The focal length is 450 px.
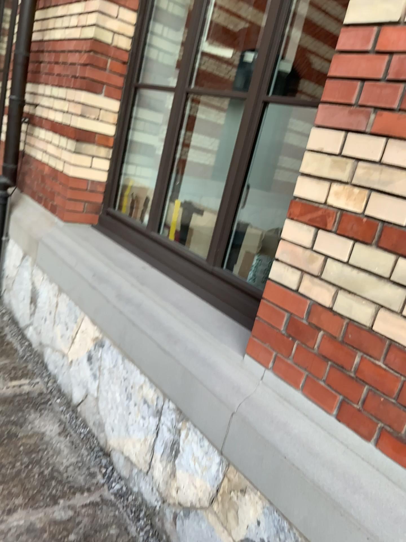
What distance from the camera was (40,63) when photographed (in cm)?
304

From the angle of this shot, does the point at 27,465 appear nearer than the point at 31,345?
Yes

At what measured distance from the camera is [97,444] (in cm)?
218

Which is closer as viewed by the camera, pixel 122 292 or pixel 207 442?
pixel 207 442

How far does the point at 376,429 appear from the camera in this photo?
3.93ft

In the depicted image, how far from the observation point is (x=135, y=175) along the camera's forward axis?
3.06 m

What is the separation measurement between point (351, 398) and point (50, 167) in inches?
97.3

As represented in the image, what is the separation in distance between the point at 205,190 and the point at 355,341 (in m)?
1.88

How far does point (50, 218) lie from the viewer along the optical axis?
9.90 ft

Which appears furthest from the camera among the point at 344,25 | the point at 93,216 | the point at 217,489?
the point at 93,216

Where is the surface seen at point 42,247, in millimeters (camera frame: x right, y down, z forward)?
(-1003, -109, 2830)

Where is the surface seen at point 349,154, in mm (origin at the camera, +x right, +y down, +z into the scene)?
(413, -311, 1273)

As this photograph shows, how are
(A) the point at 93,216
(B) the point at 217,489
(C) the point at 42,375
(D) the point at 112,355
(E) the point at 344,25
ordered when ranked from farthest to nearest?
(A) the point at 93,216 > (C) the point at 42,375 > (D) the point at 112,355 > (B) the point at 217,489 > (E) the point at 344,25

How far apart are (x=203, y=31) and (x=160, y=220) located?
1034 millimetres

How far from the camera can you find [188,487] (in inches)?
65.5

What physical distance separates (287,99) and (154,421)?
1.40 meters

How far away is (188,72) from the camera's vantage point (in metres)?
2.32

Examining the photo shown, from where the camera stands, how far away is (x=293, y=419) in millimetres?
1370

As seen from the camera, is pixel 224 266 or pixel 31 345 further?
pixel 31 345

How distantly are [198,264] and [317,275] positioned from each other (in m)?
0.90

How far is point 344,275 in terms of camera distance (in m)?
1.28

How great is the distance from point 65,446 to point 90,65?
2105 mm

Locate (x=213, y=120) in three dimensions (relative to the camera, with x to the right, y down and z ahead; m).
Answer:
(0.07, -0.93, 2.92)
